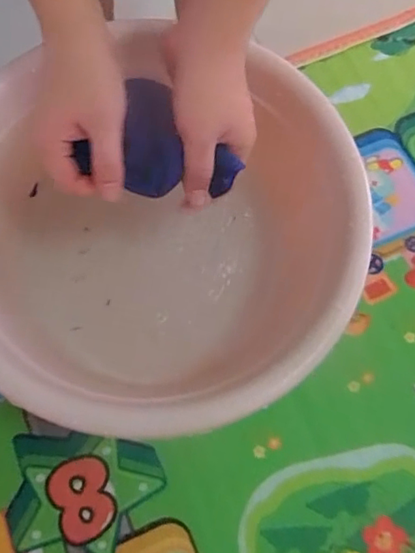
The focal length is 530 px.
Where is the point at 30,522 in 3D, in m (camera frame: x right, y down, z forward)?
(-0.158, 0.218, 0.480)

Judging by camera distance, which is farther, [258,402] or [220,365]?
[220,365]

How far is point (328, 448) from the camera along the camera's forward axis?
20.29 inches

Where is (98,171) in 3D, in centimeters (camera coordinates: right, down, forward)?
(-8.0, -7.7, 37.3)

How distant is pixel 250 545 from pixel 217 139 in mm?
355

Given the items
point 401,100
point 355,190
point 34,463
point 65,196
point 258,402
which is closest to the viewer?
point 258,402

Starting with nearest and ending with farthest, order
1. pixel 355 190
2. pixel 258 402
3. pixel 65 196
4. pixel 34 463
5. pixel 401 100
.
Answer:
pixel 258 402
pixel 355 190
pixel 34 463
pixel 65 196
pixel 401 100

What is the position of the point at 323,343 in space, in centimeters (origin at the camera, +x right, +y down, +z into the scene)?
(8.3, 4.7, 38.9)

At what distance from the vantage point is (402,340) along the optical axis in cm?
54.5

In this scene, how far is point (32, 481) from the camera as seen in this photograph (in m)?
0.49

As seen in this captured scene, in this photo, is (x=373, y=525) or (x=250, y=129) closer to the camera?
(x=250, y=129)

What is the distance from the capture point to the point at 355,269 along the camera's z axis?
41.0cm

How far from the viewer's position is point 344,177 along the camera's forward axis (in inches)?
17.17

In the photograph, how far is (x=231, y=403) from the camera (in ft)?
1.27

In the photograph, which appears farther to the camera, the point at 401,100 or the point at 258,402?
the point at 401,100

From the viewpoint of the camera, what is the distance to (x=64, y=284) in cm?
52.4

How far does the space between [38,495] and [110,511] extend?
0.07 metres

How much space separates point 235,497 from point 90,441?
142 millimetres

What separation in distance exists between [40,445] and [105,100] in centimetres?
32.1

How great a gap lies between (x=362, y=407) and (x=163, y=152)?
313mm

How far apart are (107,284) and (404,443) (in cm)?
32.0

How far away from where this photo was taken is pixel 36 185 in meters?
0.53

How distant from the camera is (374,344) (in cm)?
54.2
